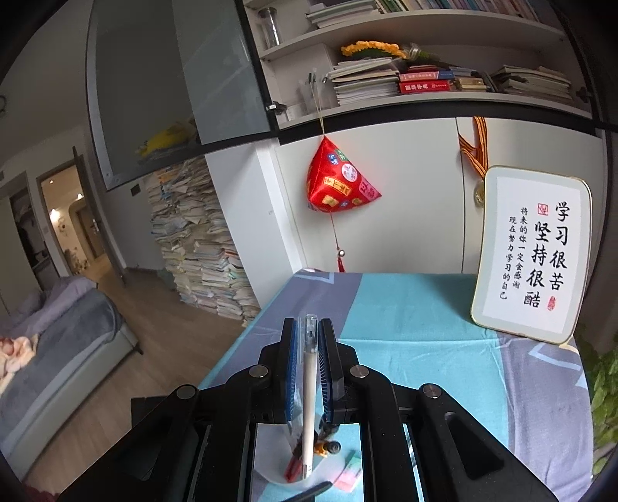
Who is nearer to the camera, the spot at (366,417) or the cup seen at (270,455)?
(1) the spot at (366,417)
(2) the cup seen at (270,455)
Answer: 1
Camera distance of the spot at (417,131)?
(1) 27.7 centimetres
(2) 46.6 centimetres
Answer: 2
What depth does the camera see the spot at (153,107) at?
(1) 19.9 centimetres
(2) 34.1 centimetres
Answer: 2
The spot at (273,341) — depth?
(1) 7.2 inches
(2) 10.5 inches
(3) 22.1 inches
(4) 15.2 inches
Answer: 4
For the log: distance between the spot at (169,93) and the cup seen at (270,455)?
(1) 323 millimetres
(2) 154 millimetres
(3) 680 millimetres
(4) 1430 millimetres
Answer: 3
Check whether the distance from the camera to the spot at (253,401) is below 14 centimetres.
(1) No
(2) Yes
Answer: 2
